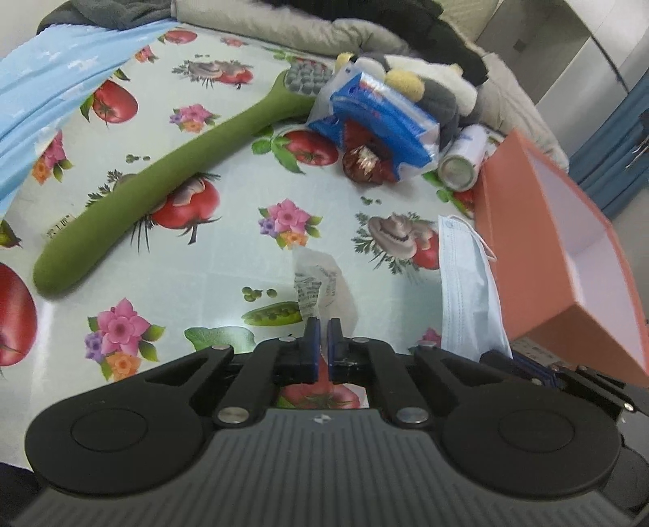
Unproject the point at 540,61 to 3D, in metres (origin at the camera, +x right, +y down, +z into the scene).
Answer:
(1.487, -1.328, 1.348)

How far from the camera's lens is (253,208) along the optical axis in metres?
0.27

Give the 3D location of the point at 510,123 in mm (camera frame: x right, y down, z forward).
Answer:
(516, -364, 669)

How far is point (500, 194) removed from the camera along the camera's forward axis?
351mm

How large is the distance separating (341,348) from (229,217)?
0.602 feet

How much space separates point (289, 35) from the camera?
0.48 meters

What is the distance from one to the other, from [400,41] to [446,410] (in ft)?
2.23

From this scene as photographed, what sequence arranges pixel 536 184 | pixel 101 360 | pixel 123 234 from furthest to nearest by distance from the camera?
pixel 536 184
pixel 123 234
pixel 101 360

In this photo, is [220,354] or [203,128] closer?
[220,354]

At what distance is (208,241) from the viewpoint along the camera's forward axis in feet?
0.76

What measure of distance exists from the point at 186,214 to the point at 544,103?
7.243ft

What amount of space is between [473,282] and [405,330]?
0.07 m

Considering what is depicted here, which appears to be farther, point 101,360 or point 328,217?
point 328,217

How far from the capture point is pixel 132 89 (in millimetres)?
281

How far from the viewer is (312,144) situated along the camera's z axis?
13.78 inches

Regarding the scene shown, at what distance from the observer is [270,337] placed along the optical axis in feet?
0.68

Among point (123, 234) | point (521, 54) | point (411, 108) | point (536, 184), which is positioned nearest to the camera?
point (123, 234)

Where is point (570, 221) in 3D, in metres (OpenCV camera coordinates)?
(0.470, -0.062, 0.433)

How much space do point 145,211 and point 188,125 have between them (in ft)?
0.45

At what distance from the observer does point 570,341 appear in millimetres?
194

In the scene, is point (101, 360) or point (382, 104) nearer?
point (101, 360)

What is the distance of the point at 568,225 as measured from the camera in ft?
1.44

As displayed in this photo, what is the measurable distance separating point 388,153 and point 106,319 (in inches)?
12.82
